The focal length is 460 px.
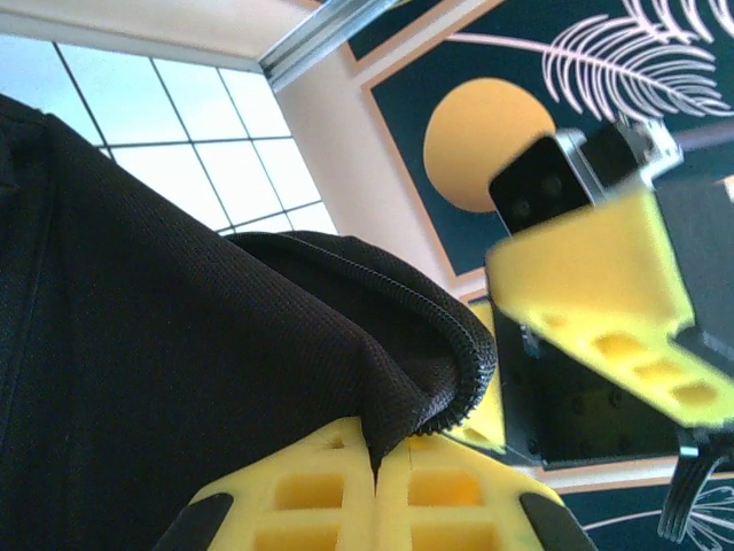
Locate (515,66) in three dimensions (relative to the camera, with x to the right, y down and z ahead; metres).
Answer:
(0.193, -0.271, 0.576)

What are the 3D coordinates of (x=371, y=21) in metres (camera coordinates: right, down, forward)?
(0.009, -0.360, 0.633)

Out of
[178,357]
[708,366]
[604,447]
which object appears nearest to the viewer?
[708,366]

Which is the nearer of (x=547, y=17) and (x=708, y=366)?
(x=708, y=366)

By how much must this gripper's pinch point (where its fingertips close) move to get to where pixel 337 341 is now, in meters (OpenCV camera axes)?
(-0.007, -0.021, 0.002)

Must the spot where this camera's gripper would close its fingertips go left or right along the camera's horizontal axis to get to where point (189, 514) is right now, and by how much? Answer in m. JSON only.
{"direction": "left", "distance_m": 0.025}

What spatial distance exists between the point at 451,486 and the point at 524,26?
625mm

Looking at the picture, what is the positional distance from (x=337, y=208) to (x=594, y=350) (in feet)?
2.026

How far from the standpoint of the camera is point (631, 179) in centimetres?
17.7

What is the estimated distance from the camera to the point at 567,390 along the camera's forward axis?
6.78 inches

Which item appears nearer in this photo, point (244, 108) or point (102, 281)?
point (102, 281)

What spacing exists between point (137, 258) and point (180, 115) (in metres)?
0.416

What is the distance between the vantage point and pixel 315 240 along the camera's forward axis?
12.5 cm

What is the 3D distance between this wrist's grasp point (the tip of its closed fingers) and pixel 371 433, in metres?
0.015

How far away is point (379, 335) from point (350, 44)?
65.8 cm

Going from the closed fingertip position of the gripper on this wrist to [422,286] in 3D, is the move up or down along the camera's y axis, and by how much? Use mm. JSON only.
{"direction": "up", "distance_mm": 32}

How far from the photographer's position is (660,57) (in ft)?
1.676

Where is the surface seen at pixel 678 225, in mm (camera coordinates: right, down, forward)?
(70, -12, 100)

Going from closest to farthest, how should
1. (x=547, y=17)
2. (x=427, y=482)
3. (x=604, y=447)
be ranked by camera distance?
1. (x=427, y=482)
2. (x=604, y=447)
3. (x=547, y=17)

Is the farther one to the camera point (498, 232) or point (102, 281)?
point (498, 232)

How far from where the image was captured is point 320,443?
8.0 cm

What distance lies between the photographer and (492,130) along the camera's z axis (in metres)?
0.612

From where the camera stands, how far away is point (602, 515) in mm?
688

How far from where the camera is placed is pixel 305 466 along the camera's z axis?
7.2 centimetres

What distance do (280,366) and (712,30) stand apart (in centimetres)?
61.7

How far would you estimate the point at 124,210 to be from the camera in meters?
0.134

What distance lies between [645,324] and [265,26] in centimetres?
64.3
